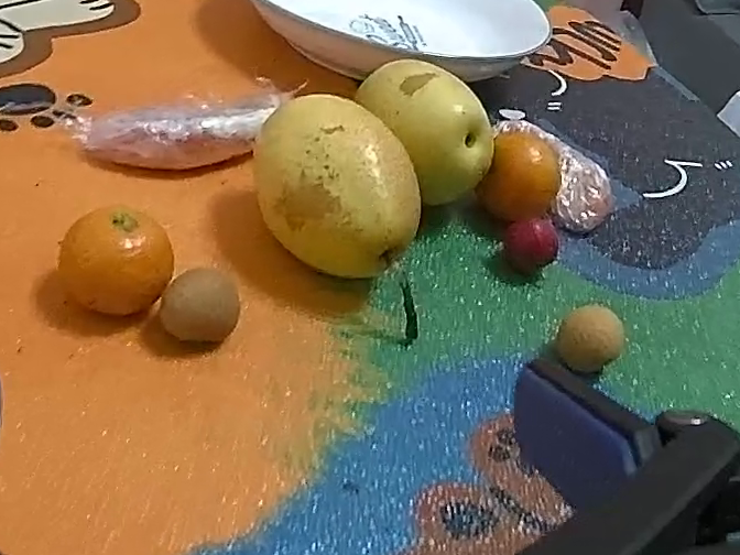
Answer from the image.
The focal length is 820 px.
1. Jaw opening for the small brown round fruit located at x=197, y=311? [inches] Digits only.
1.1
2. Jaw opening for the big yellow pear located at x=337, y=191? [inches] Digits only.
2.9
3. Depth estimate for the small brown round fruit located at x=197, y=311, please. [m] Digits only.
0.272
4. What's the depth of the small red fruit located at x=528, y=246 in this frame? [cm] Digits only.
32.9
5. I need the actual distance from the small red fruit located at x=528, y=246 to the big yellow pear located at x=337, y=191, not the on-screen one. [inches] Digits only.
3.8
